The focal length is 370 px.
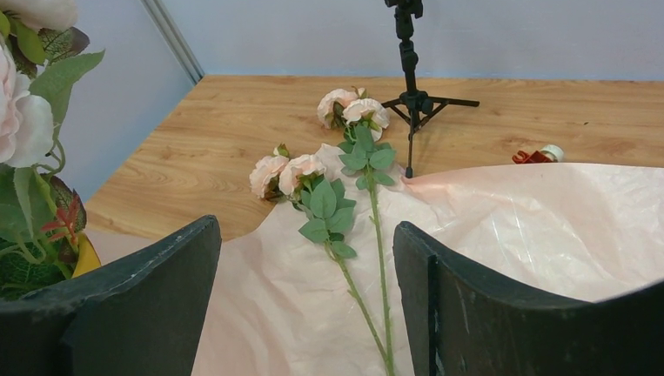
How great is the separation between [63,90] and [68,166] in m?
0.713

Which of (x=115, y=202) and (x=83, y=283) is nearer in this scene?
(x=83, y=283)

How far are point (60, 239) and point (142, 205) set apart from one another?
1.653ft

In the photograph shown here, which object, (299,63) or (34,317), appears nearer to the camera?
(34,317)

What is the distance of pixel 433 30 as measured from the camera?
2.045ft

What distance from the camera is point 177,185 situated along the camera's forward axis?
0.684 metres

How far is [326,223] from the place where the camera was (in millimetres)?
491

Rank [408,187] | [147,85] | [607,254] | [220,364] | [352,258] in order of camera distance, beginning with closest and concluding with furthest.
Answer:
[607,254]
[220,364]
[352,258]
[408,187]
[147,85]

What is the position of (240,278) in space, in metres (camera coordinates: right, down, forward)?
(-0.109, 0.107, 0.444)

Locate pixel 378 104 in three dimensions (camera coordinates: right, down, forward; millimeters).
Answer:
(76, -135, 607)

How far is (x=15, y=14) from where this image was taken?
0.551 feet

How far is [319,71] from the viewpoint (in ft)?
2.623

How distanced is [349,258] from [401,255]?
0.357 meters

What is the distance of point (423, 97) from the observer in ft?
1.820

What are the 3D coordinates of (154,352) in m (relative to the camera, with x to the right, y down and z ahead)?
(-0.044, 0.041, 0.092)

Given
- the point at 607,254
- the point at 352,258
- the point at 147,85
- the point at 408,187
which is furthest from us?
the point at 147,85

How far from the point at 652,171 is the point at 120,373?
45.3cm

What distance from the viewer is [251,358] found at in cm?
41.2

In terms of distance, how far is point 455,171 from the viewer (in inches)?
19.12

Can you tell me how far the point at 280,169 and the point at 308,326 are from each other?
0.232 m

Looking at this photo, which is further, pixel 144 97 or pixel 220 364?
pixel 144 97

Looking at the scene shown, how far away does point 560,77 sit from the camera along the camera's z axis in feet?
1.964

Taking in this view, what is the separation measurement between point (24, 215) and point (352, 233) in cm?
37.7
